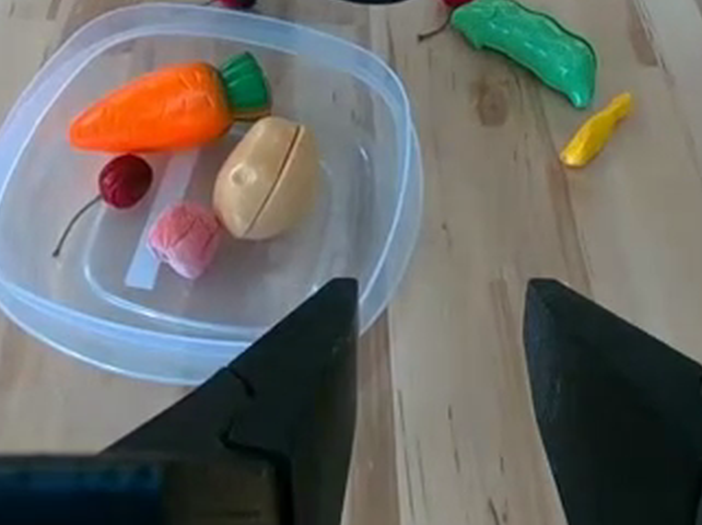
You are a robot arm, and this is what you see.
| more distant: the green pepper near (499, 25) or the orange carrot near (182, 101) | green pepper |
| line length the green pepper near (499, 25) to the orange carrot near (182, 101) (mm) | 180 |
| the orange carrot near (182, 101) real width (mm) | 36 |
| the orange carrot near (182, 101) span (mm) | 85 |
